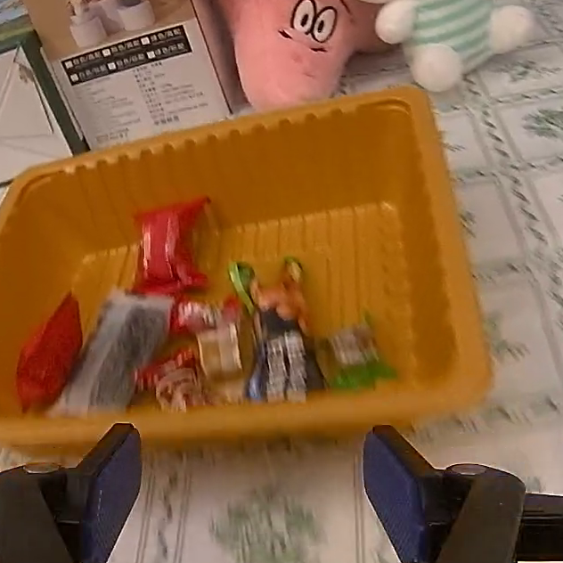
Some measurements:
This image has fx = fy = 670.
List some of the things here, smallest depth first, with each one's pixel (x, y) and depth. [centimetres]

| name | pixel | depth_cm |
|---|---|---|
| small toy figure | [286, 368] | 31.3 |
| red snack packet | [46, 361] | 33.3 |
| red snack packet | [146, 378] | 33.4 |
| red snack packet | [189, 317] | 34.7 |
| red snack packet | [166, 265] | 37.8 |

